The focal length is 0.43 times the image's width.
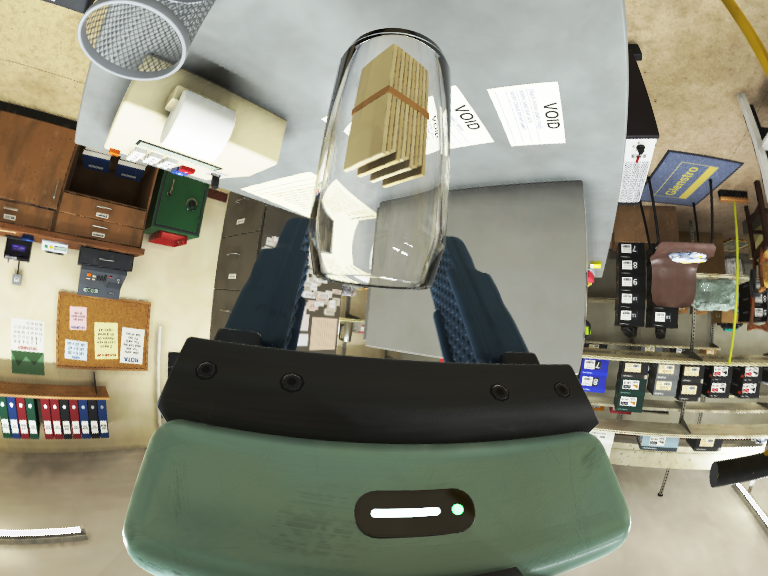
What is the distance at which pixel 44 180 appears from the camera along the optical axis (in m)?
1.13

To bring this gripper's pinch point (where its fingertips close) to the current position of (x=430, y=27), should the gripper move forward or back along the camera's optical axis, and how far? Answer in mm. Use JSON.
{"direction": "forward", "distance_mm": 64}

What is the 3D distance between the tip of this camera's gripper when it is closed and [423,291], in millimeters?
456

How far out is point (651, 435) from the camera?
1707 millimetres

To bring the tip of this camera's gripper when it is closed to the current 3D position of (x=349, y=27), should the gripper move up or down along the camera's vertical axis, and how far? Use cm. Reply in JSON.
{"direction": "up", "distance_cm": 21.1}

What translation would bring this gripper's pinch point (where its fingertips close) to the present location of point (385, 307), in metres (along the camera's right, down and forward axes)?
(0.008, 0.055, 0.493)

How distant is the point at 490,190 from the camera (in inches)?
21.43

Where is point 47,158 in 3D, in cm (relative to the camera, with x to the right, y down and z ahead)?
(-203.0, -78.1, 112.0)

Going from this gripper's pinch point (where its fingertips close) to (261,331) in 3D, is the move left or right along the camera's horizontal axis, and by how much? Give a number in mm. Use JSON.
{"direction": "left", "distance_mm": 27}

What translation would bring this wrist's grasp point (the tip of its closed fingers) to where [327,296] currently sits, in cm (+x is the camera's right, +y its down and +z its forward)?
(-33.2, 6.7, 179.2)

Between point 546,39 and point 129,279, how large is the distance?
294.6 centimetres

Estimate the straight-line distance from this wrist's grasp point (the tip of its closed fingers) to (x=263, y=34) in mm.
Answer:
254

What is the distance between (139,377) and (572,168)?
3.10 metres

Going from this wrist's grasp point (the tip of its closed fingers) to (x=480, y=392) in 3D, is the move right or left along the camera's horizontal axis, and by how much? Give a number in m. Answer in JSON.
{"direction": "right", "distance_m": 0.025}

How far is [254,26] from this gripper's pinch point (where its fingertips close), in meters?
0.25

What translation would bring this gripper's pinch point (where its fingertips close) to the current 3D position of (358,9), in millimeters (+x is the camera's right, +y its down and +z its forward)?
(-16, -212, 49)

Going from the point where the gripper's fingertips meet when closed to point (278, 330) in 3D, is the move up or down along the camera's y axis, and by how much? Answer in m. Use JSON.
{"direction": "down", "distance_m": 0.028}

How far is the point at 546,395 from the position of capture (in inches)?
2.61

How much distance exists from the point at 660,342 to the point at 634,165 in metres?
3.74

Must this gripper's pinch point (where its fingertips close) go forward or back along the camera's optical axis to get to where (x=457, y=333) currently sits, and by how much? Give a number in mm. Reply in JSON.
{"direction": "back", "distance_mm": 37}
